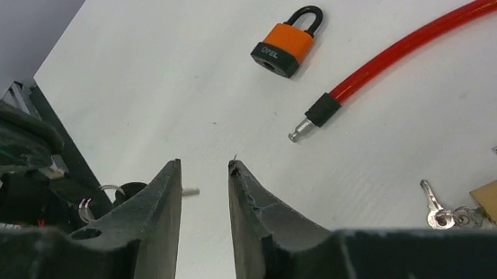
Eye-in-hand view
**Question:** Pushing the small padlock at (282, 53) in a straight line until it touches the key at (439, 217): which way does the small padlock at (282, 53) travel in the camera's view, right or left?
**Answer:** right

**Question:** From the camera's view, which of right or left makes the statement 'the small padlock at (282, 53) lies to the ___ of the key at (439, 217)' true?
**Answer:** left

